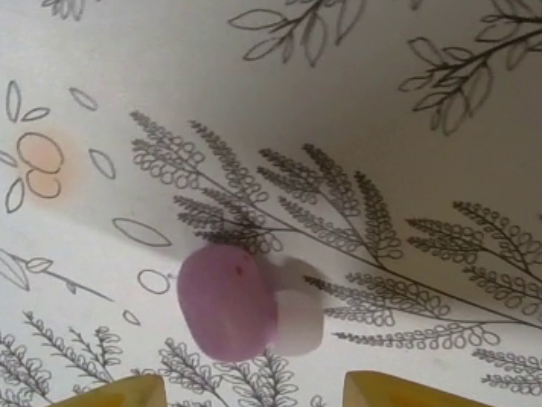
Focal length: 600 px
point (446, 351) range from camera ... 4.4 inches
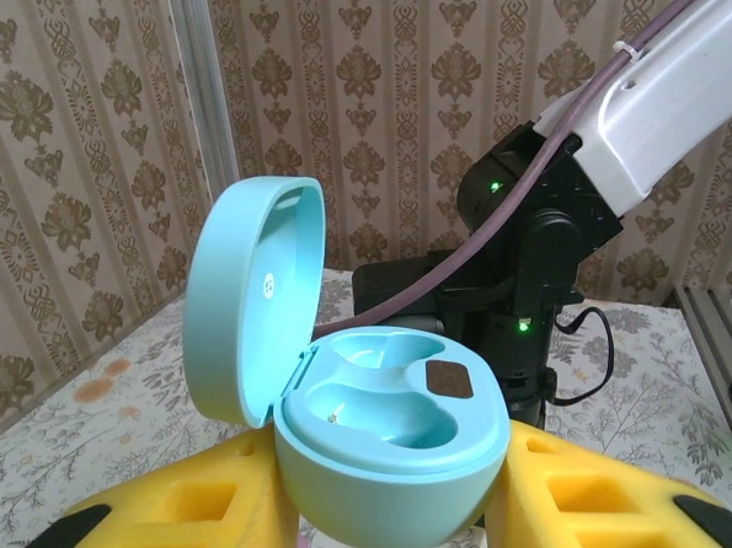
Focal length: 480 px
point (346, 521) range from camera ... 2.7 inches
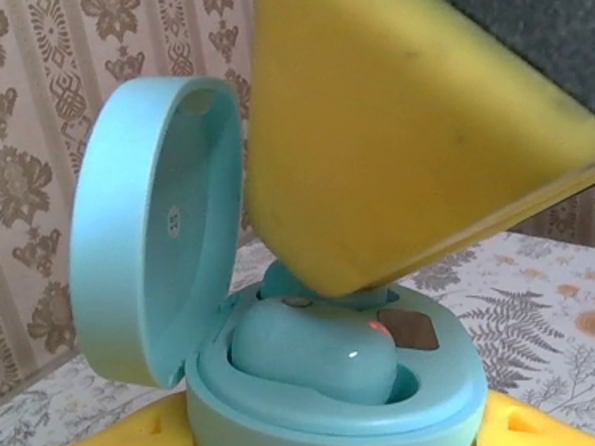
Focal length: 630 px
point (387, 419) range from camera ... 2.6 inches
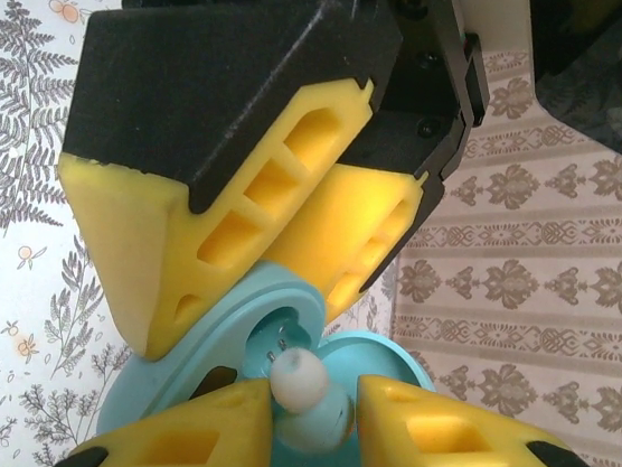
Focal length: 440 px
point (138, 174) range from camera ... 2.7 inches
